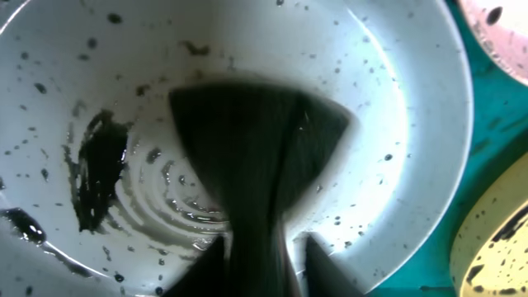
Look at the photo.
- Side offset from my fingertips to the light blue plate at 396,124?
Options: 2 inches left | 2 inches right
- 2 inches right
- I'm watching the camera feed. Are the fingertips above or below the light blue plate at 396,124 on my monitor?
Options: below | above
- below
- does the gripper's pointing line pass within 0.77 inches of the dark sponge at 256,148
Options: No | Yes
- No
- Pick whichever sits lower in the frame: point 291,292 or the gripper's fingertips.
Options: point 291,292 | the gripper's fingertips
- point 291,292
